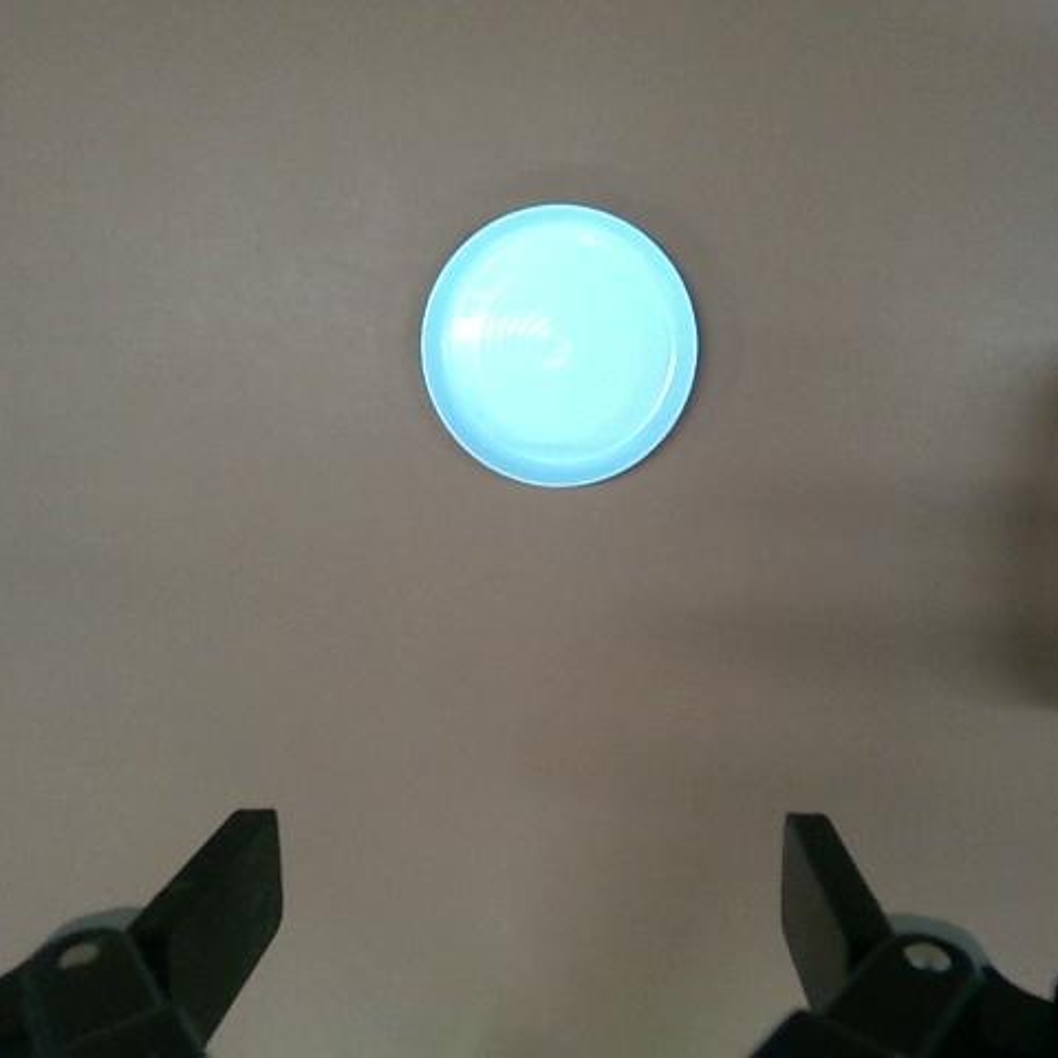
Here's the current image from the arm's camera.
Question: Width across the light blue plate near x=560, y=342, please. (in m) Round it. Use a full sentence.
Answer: The physical width of the light blue plate near x=560, y=342 comes out to 0.18m.

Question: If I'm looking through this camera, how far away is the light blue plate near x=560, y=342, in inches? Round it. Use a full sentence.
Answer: Looking through the camera, the light blue plate near x=560, y=342 is about 23in away.

